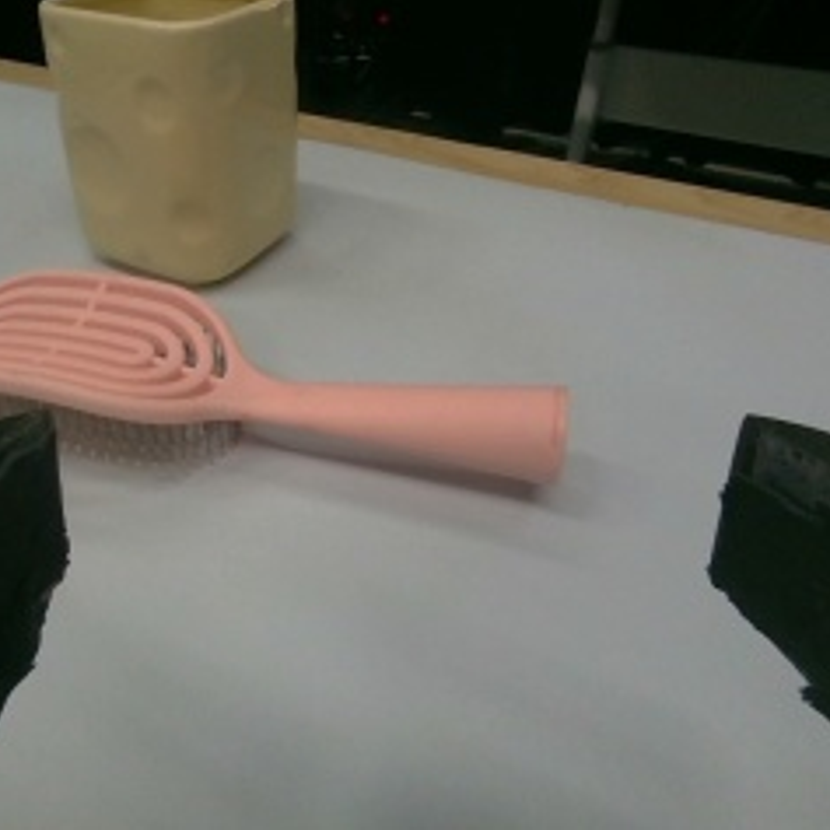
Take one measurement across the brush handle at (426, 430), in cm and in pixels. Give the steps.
Physical span ≈ 8.1 cm
Endpoints: (298, 428), (564, 434)
Apparent span = √((564 − 298)² + (434 − 428)²) = 266 px
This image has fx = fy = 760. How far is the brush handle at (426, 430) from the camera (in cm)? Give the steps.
Distance = focal length × physical span ÷ apparent span = 760 × 8.1 ÷ 266 = 23.1 cm
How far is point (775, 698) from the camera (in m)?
0.189
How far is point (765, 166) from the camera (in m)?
1.745
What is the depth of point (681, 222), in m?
0.396
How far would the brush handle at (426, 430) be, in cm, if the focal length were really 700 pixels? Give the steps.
Distance = focal length × physical span ÷ apparent span = 700 × 8.1 ÷ 266 = 21.3 cm
